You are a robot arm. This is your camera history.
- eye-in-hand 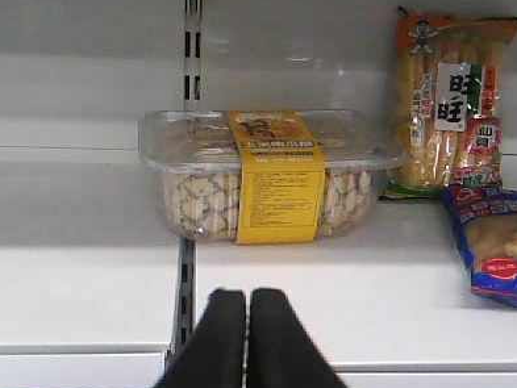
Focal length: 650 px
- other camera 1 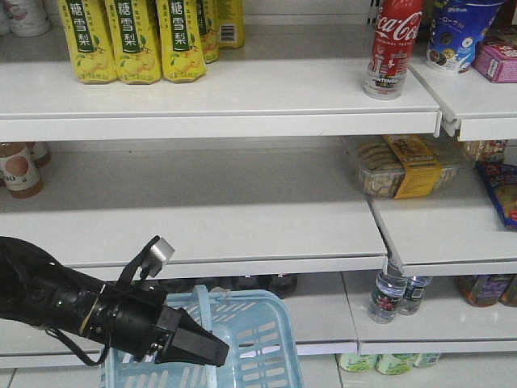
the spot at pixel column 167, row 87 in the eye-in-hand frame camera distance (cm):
73.5
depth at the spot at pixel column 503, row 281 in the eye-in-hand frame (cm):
50.1
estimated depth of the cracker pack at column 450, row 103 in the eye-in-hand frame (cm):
68.3
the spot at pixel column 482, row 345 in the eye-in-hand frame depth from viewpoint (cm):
47.6
